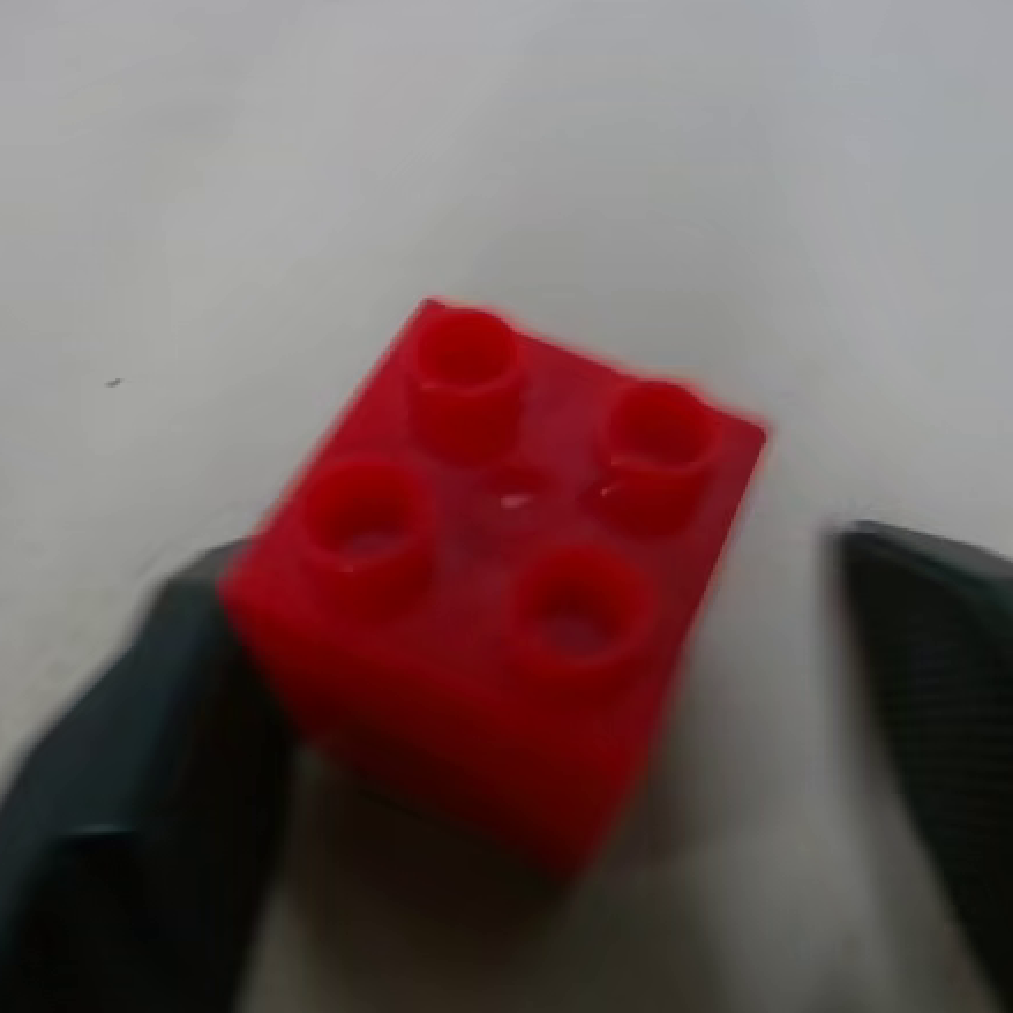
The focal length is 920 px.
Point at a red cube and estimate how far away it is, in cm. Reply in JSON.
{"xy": [467, 594], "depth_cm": 6.9}
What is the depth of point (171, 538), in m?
0.104
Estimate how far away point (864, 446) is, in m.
0.108
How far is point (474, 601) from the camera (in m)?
0.068
